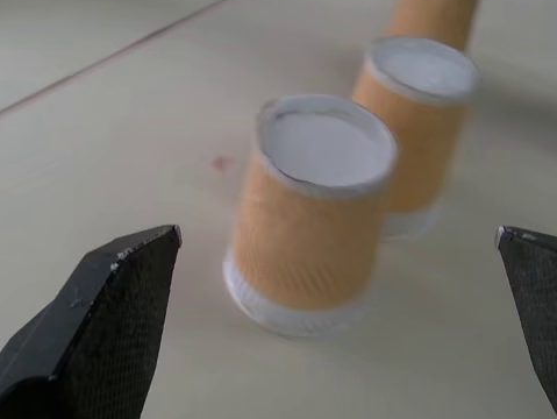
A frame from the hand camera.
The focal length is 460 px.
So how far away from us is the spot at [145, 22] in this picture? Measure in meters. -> About 0.365 meters
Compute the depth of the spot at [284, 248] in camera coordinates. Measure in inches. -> About 6.7 inches
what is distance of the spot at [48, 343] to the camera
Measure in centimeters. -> About 6.1 centimeters
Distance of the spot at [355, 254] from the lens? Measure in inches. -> About 6.9 inches
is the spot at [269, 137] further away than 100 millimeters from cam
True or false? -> True
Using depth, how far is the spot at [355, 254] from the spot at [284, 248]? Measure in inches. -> About 1.1 inches
